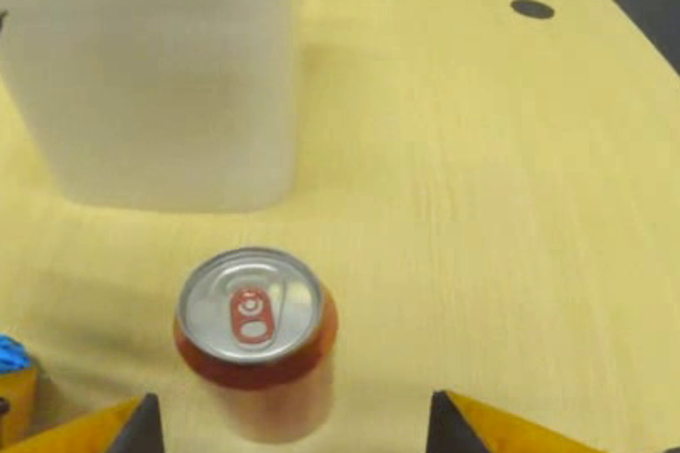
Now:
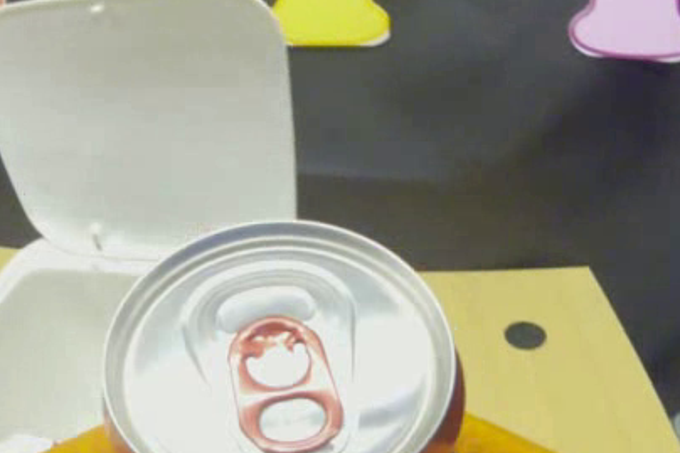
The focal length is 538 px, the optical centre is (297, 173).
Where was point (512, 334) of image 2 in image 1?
[519, 7]
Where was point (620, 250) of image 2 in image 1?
out of view
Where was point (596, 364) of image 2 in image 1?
[610, 44]
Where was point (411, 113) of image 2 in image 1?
out of view
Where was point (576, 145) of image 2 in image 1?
out of view
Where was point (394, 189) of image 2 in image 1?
out of view
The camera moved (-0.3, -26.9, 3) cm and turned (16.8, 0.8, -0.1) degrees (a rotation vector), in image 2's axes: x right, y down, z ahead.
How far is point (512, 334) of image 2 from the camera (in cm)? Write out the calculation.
In image 1: (519, 7)
Lens distortion: too large to triangulate
Depth by eye ≈ 60.1 cm
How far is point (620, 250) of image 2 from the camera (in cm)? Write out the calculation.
In image 1: out of view, so can't triangulate
Depth by eye ≈ 65.7 cm
